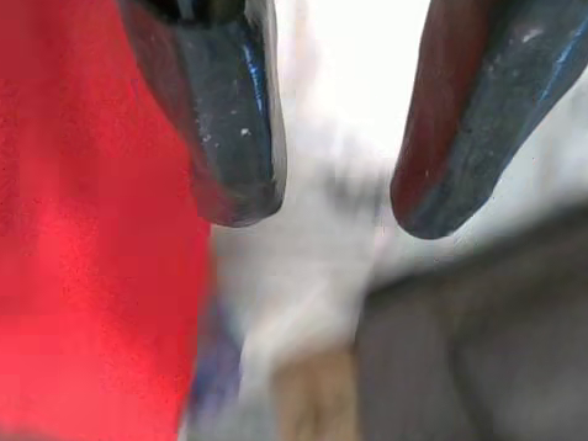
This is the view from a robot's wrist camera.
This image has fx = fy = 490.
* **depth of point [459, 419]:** 77.6cm.
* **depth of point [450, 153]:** 6.9cm.
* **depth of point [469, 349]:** 81.2cm.
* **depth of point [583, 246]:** 80.3cm.
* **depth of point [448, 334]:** 84.1cm.
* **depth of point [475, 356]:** 80.3cm.
